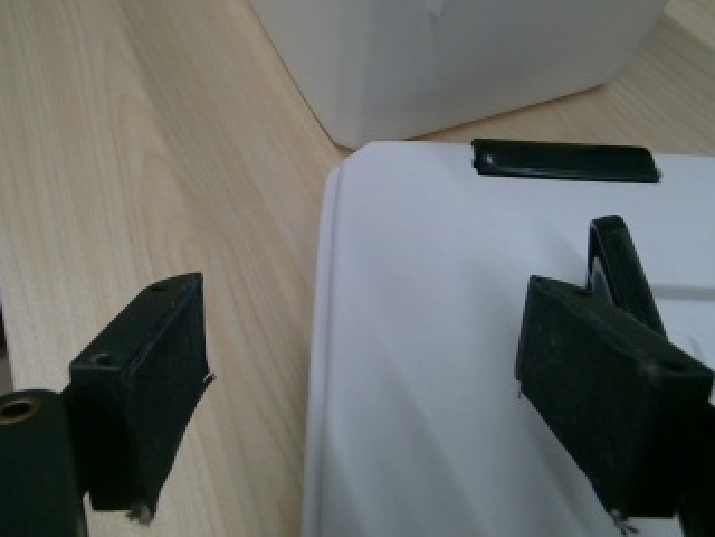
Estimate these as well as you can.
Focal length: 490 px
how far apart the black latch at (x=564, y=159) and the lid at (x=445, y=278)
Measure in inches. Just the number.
2.8
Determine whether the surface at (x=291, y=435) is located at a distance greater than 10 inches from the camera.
No.
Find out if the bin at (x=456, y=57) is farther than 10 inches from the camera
No.
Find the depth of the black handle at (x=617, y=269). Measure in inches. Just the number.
4.2
